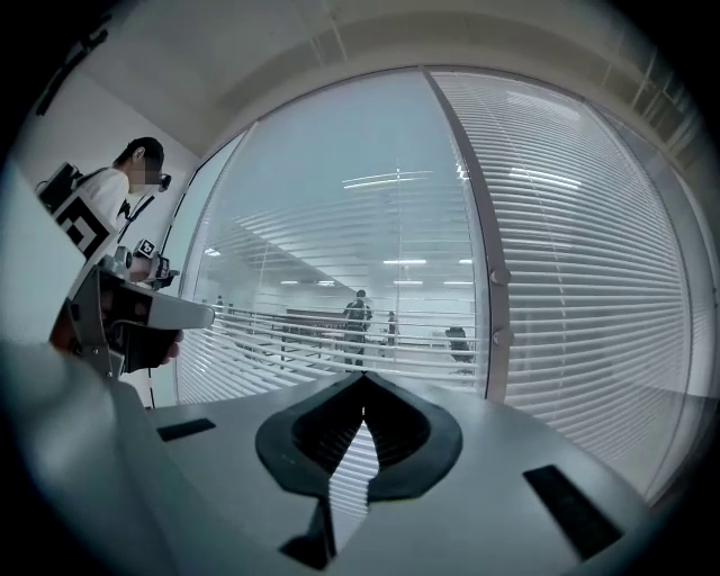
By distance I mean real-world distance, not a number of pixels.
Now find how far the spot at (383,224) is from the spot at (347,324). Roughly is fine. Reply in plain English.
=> About 219 millimeters apart.
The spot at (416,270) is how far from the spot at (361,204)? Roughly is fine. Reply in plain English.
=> Close to 200 millimeters.
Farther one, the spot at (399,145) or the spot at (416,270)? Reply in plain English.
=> I think the spot at (399,145).
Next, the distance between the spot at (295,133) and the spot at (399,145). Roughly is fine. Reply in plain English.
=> Somewhere around 476 millimeters.
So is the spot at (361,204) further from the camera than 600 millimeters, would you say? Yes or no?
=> no
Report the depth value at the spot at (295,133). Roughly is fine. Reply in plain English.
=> I'd say 528 millimeters.
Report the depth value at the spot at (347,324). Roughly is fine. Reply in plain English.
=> Approximately 327 millimeters.
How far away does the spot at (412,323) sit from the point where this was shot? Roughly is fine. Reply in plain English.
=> Close to 288 millimeters.
